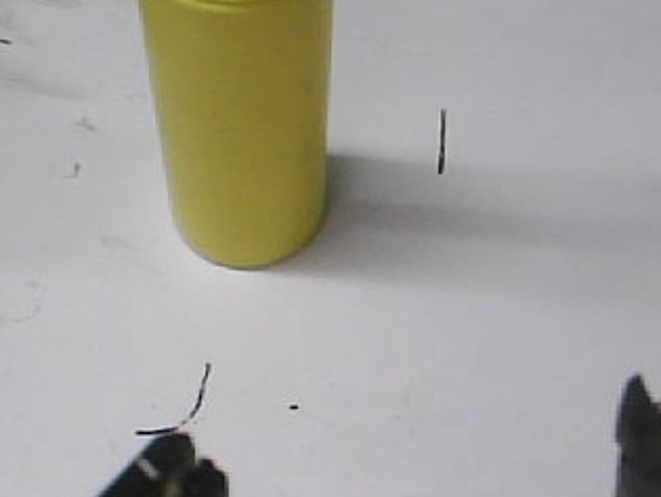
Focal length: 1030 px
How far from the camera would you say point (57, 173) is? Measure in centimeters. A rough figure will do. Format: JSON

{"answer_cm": 44}

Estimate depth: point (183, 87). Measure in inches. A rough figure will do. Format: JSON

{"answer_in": 13}

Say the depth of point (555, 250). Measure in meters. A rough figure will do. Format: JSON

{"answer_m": 0.43}

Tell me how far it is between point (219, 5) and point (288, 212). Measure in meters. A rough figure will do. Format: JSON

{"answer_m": 0.11}

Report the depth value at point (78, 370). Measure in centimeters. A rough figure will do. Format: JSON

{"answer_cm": 39}

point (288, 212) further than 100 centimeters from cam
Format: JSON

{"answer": false}

